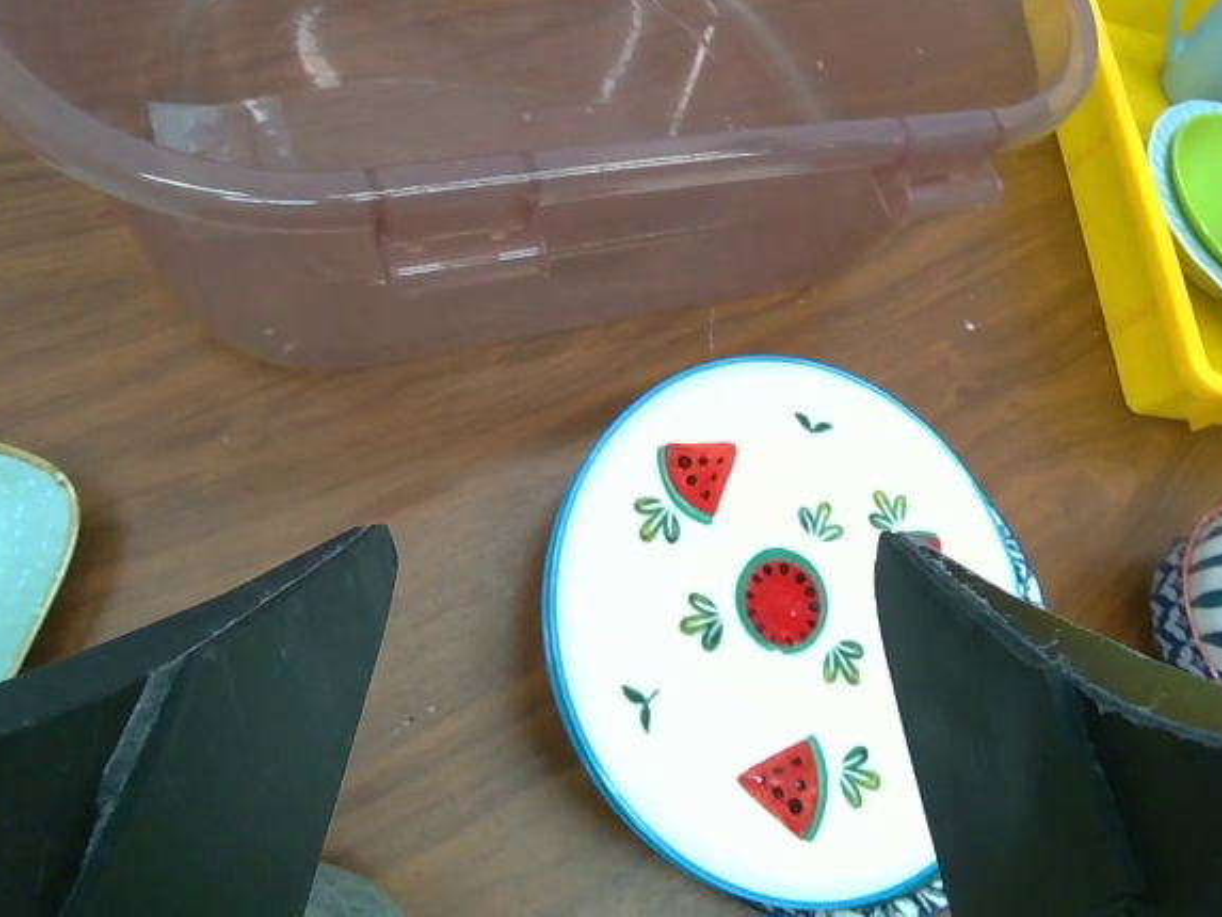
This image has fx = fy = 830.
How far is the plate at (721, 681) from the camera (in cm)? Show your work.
Real size ≈ 20.3 cm
Edge pixels: (696, 876), (857, 381)
Apparent size = √((857 − 696)² + (876 − 381)²) = 521 px
Distance from the camera = focal length × real size ÷ apparent size = 830 × 20.3 ÷ 521 = 32.3 cm
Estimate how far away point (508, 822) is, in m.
0.31
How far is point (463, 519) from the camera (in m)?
0.35
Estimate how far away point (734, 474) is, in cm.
33.9
